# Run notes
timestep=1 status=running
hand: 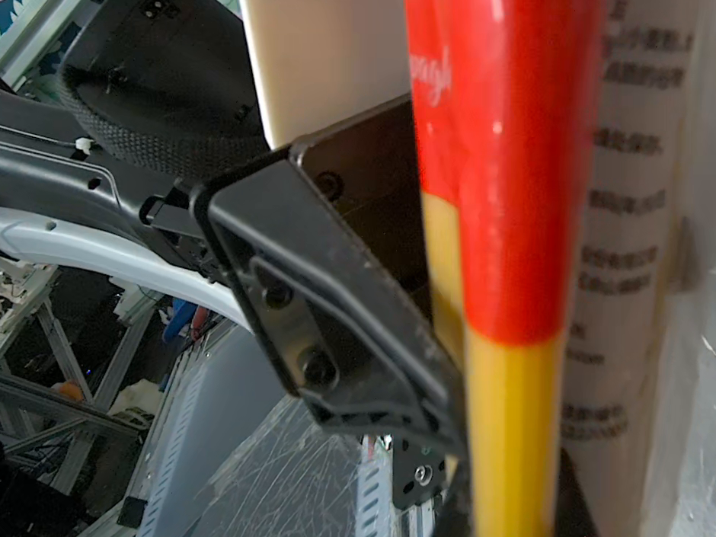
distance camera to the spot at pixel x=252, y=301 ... 0.14 m
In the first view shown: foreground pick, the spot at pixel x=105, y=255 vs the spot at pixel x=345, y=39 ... the spot at pixel x=345, y=39
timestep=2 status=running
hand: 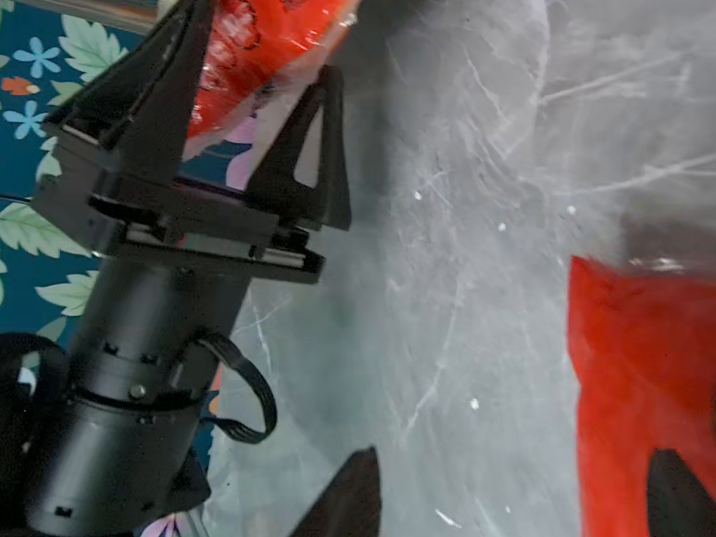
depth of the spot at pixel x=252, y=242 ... 0.24 m
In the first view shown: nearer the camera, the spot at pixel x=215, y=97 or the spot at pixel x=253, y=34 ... the spot at pixel x=253, y=34
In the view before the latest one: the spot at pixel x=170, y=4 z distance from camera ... 0.20 m
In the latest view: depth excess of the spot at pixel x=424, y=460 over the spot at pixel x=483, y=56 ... 0.03 m
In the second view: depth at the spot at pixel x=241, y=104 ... 0.25 m
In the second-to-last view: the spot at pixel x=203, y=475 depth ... 0.69 m
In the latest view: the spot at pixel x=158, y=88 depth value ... 0.21 m
